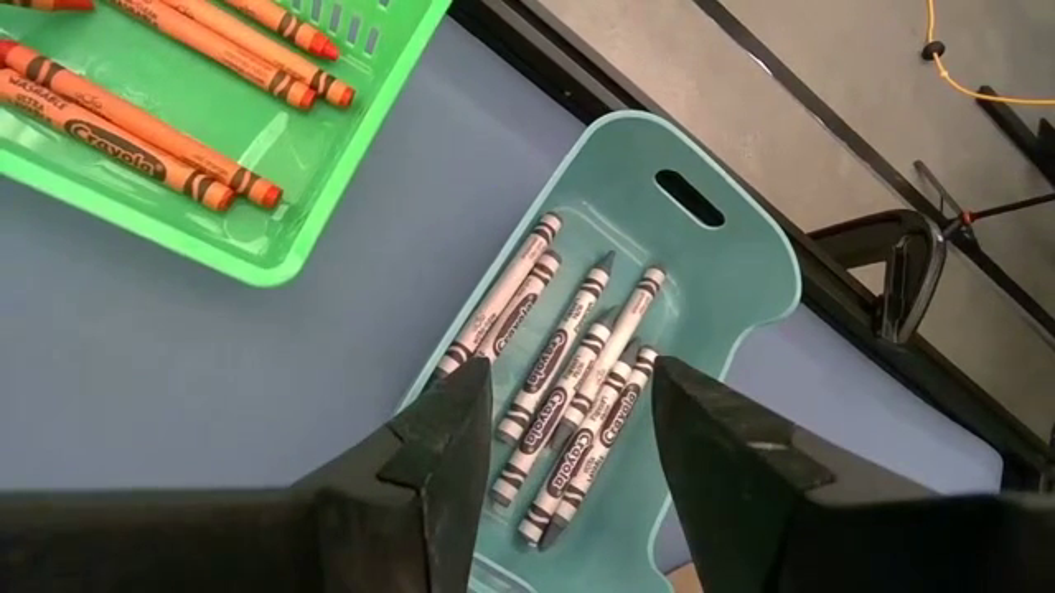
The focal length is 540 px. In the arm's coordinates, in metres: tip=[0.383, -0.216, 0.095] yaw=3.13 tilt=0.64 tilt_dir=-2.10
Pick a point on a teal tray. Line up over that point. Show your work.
Teal tray: pixel (665, 302)
Going straight down, the gripper lands at: (460, 391)
Offset right in the picture ≈ 0.092 m
Offset up in the picture ≈ 0.039 m
Picture right, in the arm's axes = (cos(yaw), sin(yaw)) = (cos(3.13), sin(3.13)) = (-1.000, 0.012)
Picture up, in the arm's axes = (-sin(yaw), cos(yaw)) = (-0.012, -1.000)
Move = offset right × picture right + offset up × picture up = 0.092 × (-1.000, 0.012) + 0.039 × (-0.012, -1.000) = (-0.092, -0.038) m
Target = tip + move = (0.383, -0.216) + (-0.092, -0.038) = (0.291, -0.254) m
Distance to move = √((-0.092)² + (-0.038)²) = 0.100 m
Lined up to begin with (within 0.02 m)? 0.100 ≥ 0.02, so no
